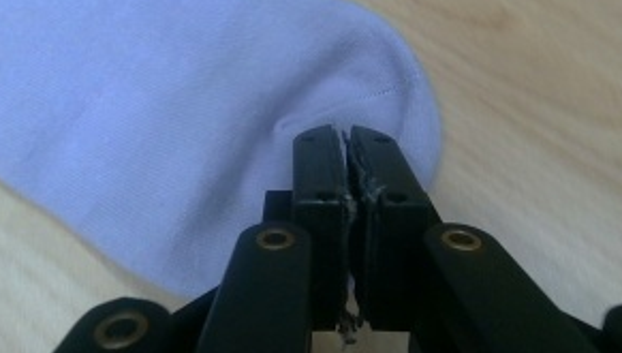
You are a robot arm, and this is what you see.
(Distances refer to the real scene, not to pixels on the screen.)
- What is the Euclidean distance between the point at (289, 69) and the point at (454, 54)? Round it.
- 0.05 m.
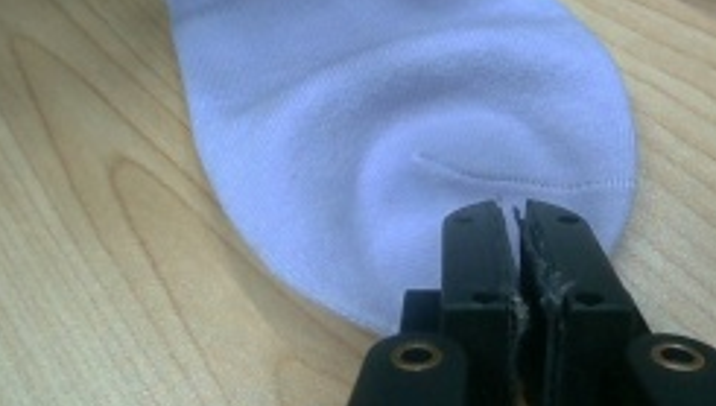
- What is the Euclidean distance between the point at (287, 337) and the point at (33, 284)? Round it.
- 0.05 m.
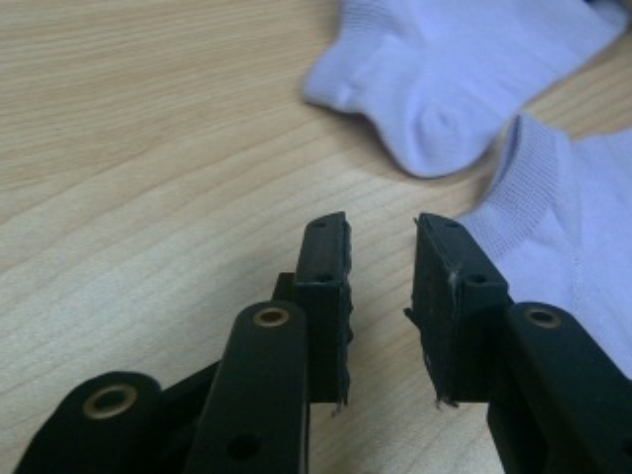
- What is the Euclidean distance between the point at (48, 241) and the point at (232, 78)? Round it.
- 0.08 m.
